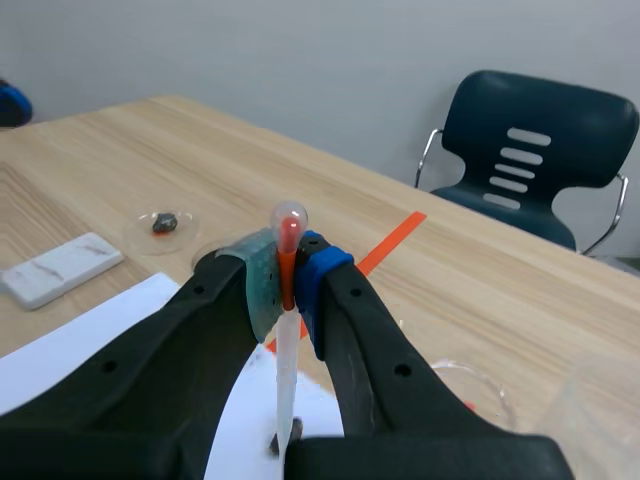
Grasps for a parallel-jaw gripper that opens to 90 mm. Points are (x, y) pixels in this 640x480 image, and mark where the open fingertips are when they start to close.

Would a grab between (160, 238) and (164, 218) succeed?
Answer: Yes

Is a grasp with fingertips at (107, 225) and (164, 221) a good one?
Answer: No

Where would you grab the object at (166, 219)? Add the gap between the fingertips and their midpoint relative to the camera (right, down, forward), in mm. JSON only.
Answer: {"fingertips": [[147, 236], [182, 220]], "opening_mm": 50, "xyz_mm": [-205, -13, 498]}

